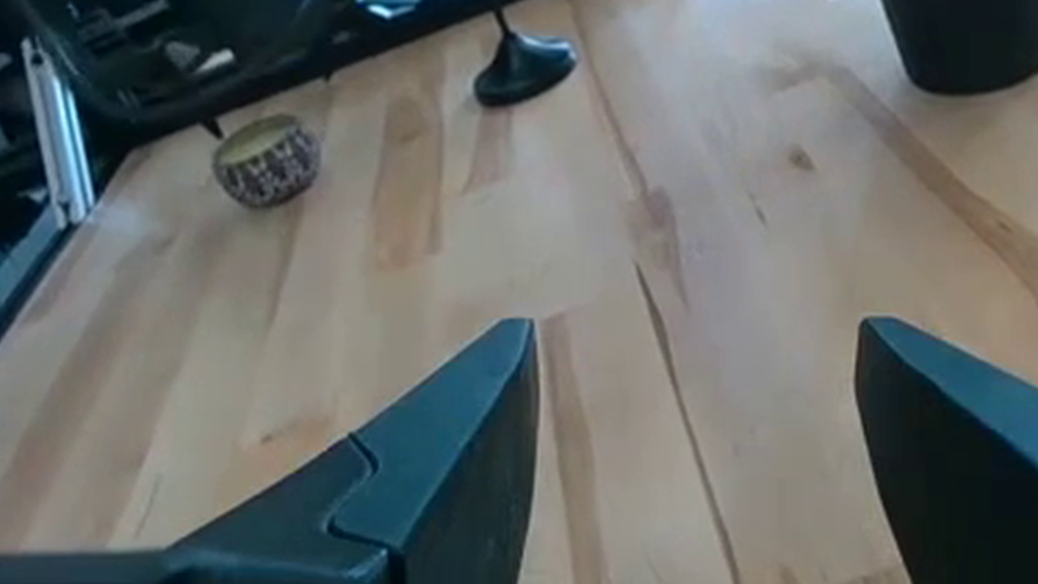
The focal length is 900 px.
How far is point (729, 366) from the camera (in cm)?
31.3
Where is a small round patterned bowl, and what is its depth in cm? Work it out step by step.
Position in the image: (264, 159)
Edges: (225, 187), (310, 136)
Size in pixels = sqrt((310 - 225)**2 + (187 - 136)**2) = 99 px
Real size ~ 5.9 cm
Distance from the camera = focal length * real size / size in pixels = 900 * 5.9 / 99 = 53.6 cm
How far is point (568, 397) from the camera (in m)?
0.325
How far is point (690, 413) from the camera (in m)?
0.300
